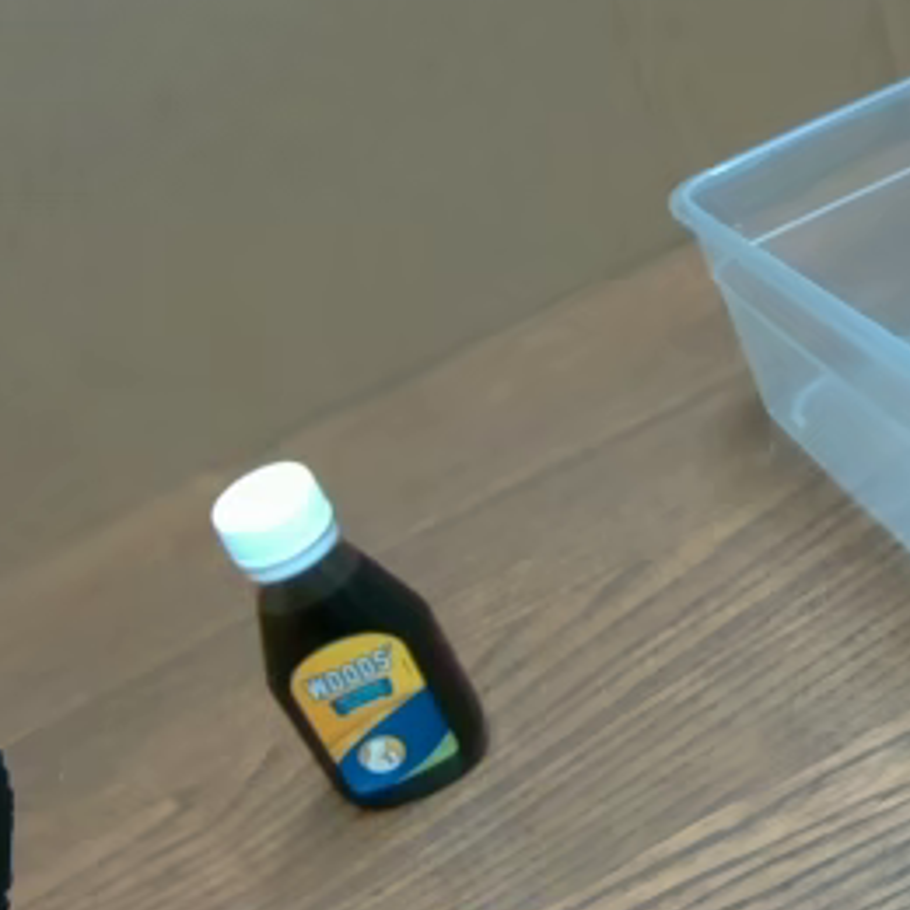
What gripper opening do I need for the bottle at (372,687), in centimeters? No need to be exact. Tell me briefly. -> To grasp the bottle at (372,687), the gripper must open about 5 centimeters.
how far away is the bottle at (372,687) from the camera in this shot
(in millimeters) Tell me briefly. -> The z-distance from the camera to the bottle at (372,687) is 326 millimeters.
